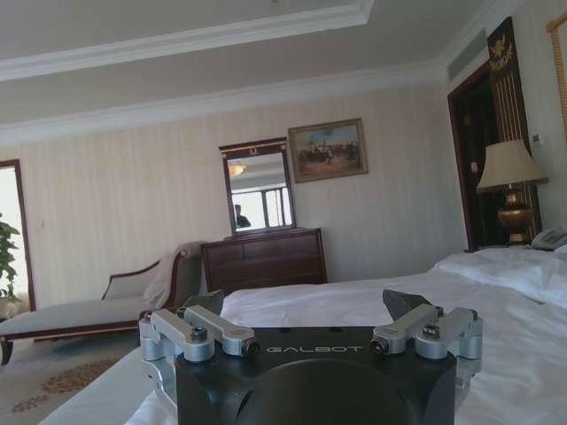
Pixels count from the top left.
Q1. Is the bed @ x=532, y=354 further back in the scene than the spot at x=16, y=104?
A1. No

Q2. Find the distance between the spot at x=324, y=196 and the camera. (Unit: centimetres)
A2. ~375.2 centimetres

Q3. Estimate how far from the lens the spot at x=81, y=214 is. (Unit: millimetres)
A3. ~3864 millimetres

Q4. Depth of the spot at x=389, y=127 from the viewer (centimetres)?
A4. ~372.4 centimetres

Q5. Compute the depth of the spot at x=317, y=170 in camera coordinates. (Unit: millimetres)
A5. ~3751 millimetres

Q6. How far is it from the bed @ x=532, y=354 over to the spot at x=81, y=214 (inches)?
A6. ~165.3 inches

